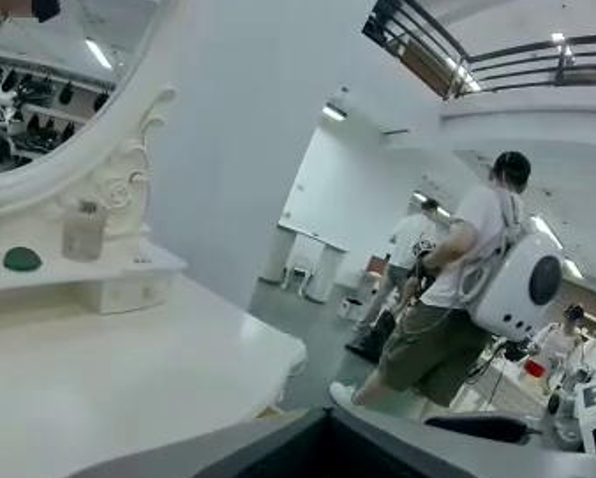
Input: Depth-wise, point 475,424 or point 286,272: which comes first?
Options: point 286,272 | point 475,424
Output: point 475,424
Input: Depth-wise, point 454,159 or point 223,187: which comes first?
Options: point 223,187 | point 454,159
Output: point 223,187
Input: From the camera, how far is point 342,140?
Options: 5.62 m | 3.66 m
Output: 3.66 m
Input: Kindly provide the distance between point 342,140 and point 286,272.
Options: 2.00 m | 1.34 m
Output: 2.00 m
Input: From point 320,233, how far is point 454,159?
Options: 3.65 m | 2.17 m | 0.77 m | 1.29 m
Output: 2.17 m
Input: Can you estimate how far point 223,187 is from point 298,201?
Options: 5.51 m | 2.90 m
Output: 2.90 m
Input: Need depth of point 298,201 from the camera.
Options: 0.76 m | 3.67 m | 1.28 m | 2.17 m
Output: 3.67 m
